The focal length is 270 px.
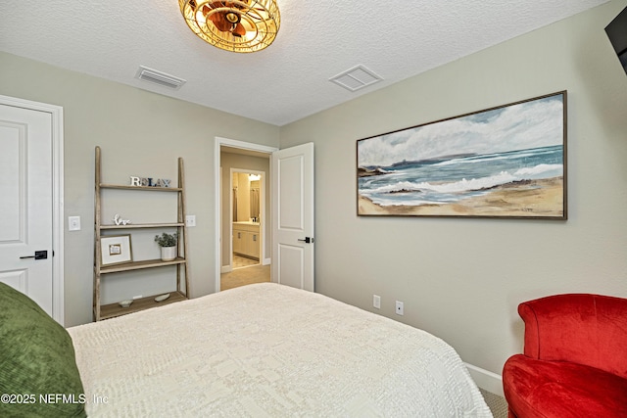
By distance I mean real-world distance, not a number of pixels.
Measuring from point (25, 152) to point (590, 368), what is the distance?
386 cm

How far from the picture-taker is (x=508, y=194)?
189 centimetres

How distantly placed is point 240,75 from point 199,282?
2.21 m

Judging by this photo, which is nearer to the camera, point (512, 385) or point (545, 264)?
point (512, 385)

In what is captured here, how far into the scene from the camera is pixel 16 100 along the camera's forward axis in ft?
6.83

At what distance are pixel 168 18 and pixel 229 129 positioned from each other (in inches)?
65.5

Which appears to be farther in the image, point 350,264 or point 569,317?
point 350,264

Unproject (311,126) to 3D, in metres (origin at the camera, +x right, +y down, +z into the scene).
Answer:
(-0.03, -1.03, 3.40)

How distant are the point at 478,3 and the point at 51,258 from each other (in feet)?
11.6

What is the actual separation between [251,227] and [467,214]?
539 centimetres

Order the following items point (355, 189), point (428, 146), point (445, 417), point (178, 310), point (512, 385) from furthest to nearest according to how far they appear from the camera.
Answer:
point (355, 189) → point (428, 146) → point (178, 310) → point (512, 385) → point (445, 417)

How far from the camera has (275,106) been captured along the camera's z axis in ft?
10.3

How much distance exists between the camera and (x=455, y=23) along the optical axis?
69.1 inches

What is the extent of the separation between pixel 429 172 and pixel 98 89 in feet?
9.89

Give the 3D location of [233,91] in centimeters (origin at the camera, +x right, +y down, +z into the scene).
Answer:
(-81, -119, 275)

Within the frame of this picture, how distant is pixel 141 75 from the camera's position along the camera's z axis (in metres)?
2.40

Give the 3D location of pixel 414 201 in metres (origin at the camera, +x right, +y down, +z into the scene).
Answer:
(0.89, -0.07, 2.40)

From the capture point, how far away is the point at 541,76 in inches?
70.5

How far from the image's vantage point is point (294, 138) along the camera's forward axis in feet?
11.9

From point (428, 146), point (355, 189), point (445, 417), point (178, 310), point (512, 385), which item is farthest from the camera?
point (355, 189)

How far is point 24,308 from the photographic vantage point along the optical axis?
32.6 inches

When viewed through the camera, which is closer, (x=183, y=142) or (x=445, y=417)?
(x=445, y=417)

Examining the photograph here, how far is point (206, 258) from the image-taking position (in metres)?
3.14
